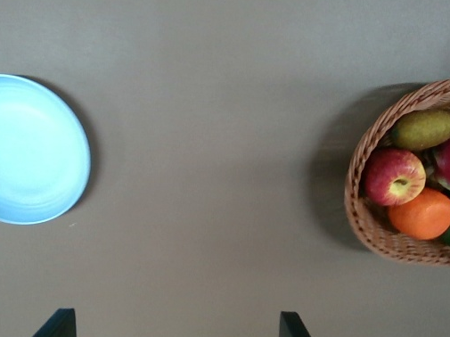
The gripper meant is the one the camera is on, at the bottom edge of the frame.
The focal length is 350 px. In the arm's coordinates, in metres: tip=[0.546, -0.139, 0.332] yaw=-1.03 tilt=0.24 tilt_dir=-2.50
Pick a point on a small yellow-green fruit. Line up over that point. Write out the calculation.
Small yellow-green fruit: at (420, 130)
Going straight down, the gripper lands at: (186, 168)
Gap right in the picture ≈ 0.279 m
Gap up in the picture ≈ 0.057 m
Picture right, in the arm's axes = (cos(yaw), sin(yaw)) = (cos(-1.03), sin(-1.03)) = (0.515, -0.857)
Picture up, in the arm's axes = (-sin(yaw), cos(yaw)) = (0.857, 0.515)
Move = gap right · picture right + gap up · picture up = 0.279 · (0.515, -0.857) + 0.057 · (0.857, 0.515) = (0.193, -0.210) m
New position = tip + move = (0.546, -0.139) + (0.193, -0.210) = (0.739, -0.349) m
Distance to move = √(0.193² + (-0.210)²) = 0.285 m
Already lined up (within 0.02 m)? 0.285 ≥ 0.02, so no
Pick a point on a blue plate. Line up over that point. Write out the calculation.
Blue plate: at (12, 152)
Going straight down, the gripper lands at: (186, 168)
Gap right in the picture ≈ -0.235 m
Gap up in the picture ≈ 0.029 m
Picture right, in the arm's axes = (cos(yaw), sin(yaw)) = (cos(-1.03), sin(-1.03)) = (0.515, -0.857)
Picture up, in the arm's axes = (-sin(yaw), cos(yaw)) = (0.857, 0.515)
Move = gap right · picture right + gap up · picture up = -0.235 · (0.515, -0.857) + 0.029 · (0.857, 0.515) = (-0.096, 0.216) m
New position = tip + move = (0.546, -0.139) + (-0.096, 0.216) = (0.450, 0.077) m
Distance to move = √((-0.096)² + 0.216²) = 0.236 m
Already lined up (within 0.02 m)? 0.236 ≥ 0.02, so no
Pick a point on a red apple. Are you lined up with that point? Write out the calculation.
Red apple: at (394, 174)
Going straight down, the gripper lands at: (186, 168)
Gap right in the picture ≈ 0.250 m
Gap up in the picture ≈ 0.007 m
Picture right, in the arm's axes = (cos(yaw), sin(yaw)) = (cos(-1.03), sin(-1.03)) = (0.515, -0.857)
Picture up, in the arm's axes = (-sin(yaw), cos(yaw)) = (0.857, 0.515)
Move = gap right · picture right + gap up · picture up = 0.250 · (0.515, -0.857) + 0.007 · (0.857, 0.515) = (0.135, -0.211) m
New position = tip + move = (0.546, -0.139) + (0.135, -0.211) = (0.681, -0.350) m
Distance to move = √(0.135² + (-0.211)²) = 0.250 m
Lined up (within 0.02 m)? 0.250 ≥ 0.02, so no
